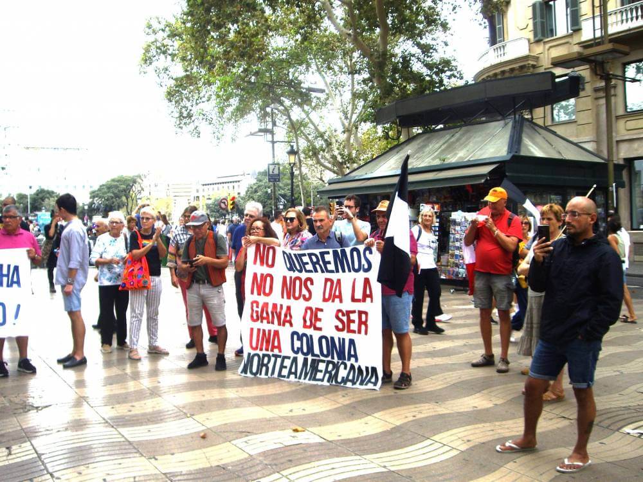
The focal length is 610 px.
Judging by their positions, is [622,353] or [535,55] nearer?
[622,353]

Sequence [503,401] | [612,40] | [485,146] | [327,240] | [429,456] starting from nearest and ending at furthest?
[429,456] → [503,401] → [327,240] → [485,146] → [612,40]

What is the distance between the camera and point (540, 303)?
18.6 ft

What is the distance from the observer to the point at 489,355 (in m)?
6.82

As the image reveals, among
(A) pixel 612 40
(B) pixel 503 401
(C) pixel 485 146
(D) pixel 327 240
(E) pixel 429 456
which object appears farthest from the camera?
(A) pixel 612 40

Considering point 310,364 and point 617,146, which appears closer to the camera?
point 310,364

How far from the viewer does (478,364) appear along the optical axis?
681cm

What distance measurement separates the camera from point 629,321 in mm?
9562

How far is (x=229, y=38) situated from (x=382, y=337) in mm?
17312

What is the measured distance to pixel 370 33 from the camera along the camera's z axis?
23.2 m

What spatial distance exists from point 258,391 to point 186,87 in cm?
2323

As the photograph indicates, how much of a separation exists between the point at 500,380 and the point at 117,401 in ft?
12.5

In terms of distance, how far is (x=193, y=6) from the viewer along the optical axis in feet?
63.2

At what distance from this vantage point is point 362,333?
19.7 ft

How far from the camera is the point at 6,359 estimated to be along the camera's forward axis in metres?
7.61

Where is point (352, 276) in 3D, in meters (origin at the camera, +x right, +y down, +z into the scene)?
(0.31, 0.35, 6.14)

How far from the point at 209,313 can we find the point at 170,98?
2241cm

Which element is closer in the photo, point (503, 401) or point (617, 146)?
point (503, 401)

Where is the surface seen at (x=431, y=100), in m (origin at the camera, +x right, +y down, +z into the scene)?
(3.03, -3.86, 16.72)

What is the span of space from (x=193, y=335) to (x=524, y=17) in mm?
25562

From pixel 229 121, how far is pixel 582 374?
25.6 metres

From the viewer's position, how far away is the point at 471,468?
4.09 metres

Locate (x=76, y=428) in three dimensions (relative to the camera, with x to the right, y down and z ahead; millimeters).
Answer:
(-1992, 1527, 4938)
